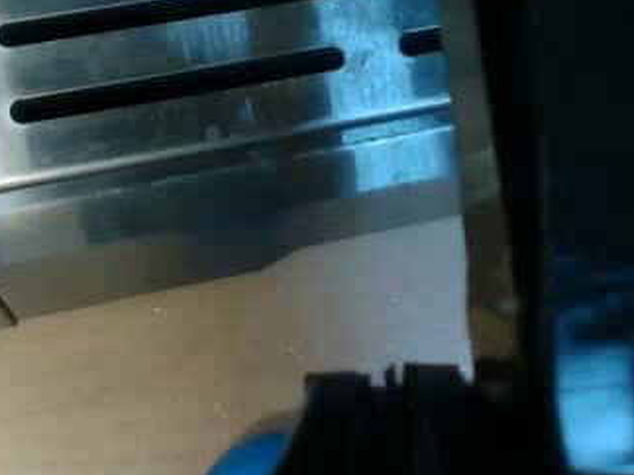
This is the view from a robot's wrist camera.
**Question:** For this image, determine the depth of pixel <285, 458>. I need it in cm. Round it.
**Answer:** Roughly 10 centimetres.

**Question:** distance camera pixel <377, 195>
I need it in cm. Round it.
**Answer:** Roughly 25 centimetres.

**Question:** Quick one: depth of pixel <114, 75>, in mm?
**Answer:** Roughly 239 millimetres.

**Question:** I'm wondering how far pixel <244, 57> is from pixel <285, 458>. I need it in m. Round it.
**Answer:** Roughly 0.16 metres.

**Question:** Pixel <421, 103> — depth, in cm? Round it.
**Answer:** Roughly 24 centimetres.

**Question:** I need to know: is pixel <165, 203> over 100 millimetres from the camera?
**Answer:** Yes.

